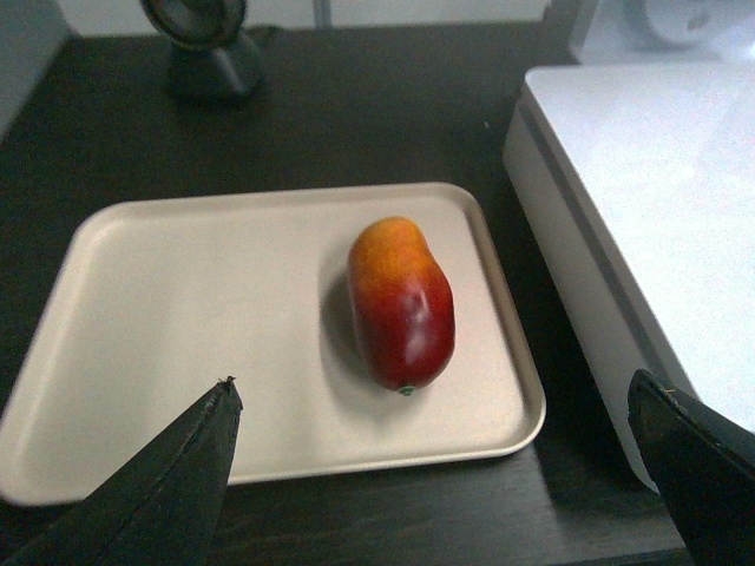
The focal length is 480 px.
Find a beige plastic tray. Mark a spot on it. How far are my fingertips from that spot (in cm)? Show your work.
Where the fingertips would meet: at (431, 401), depth: about 10.0 cm
Beige plastic tray: at (178, 307), depth: about 31.8 cm
Ahead = object depth - fingertip depth = 31.8 - 10.0 = 21.8 cm
Right of the fingertips: about -15.0 cm
Down from the fingertips: about -1.4 cm
Distance = sqrt(ahead^2 + right^2 + down^2) = sqrt(21.8^2 + (-15.0)^2 + (-1.4)^2) = 26.5 cm
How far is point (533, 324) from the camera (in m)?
0.312
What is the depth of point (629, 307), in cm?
22.7
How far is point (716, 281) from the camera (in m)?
0.226
